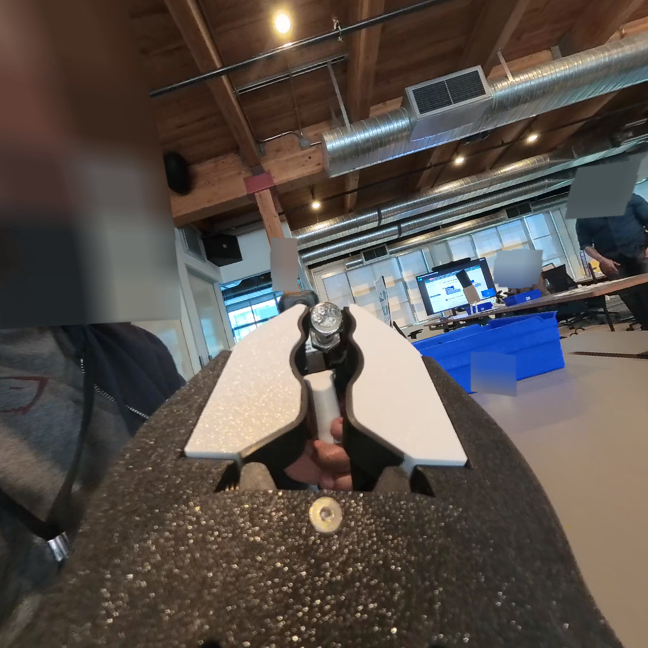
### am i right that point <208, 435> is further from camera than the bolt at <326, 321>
No.

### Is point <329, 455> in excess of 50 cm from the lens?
No.

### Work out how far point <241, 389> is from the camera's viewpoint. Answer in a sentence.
The range from the camera to point <241, 389> is 8.0 cm.

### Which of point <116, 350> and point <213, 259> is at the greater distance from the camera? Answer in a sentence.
From the camera's viewpoint, the farther of point <116, 350> and point <213, 259> is point <213, 259>.

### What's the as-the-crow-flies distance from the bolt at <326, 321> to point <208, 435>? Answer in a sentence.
The distance from the bolt at <326, 321> to point <208, 435> is 7.9 cm.

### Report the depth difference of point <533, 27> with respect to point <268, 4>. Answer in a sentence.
The camera's distance to point <533, 27> is greater than its distance to point <268, 4> by 69.2 cm.

